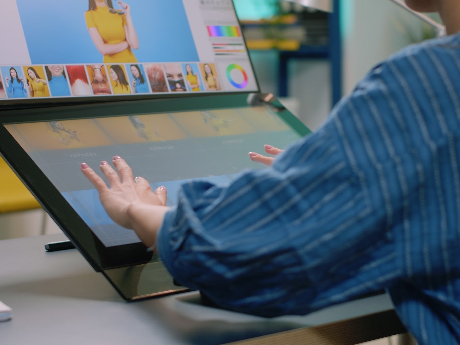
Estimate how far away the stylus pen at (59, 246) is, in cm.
232.7
